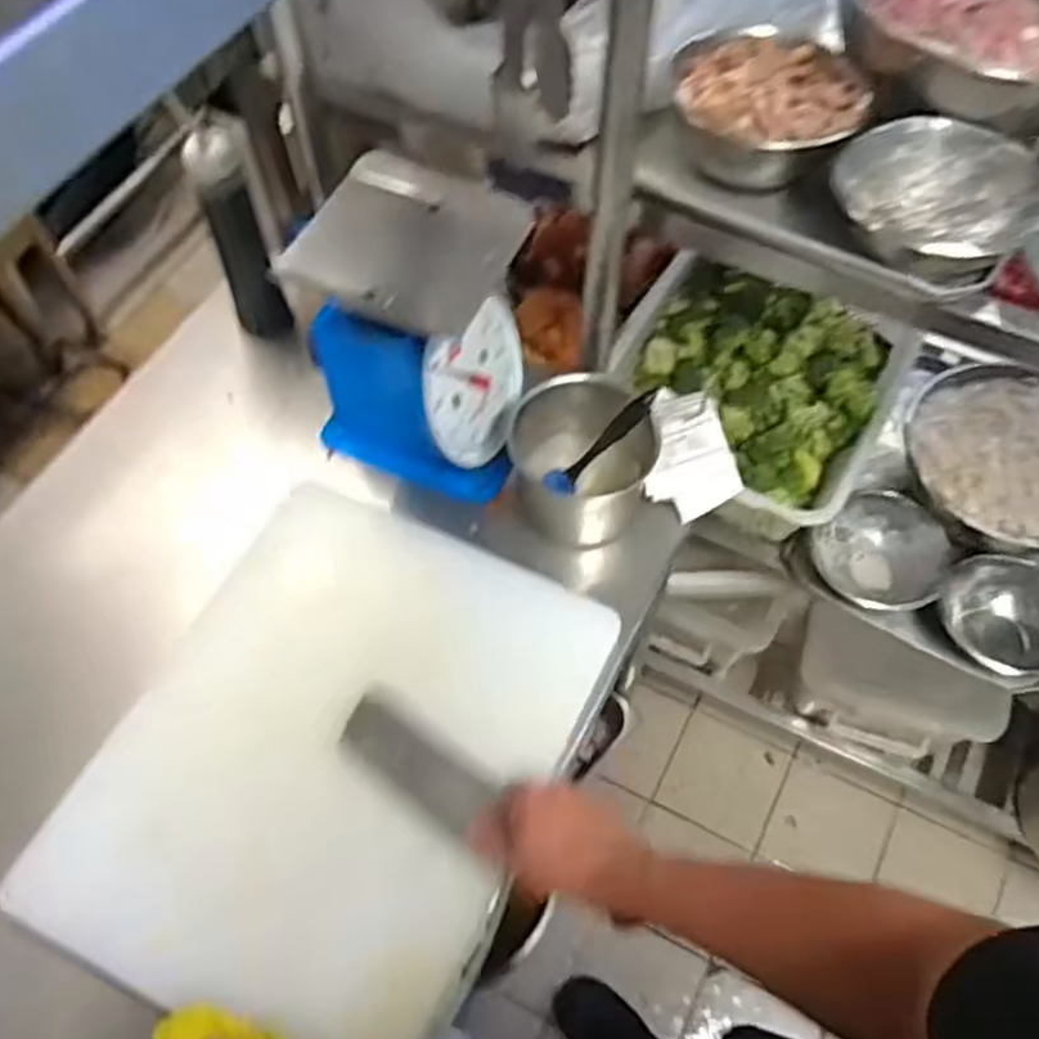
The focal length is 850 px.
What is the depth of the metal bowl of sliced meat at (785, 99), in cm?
74.2
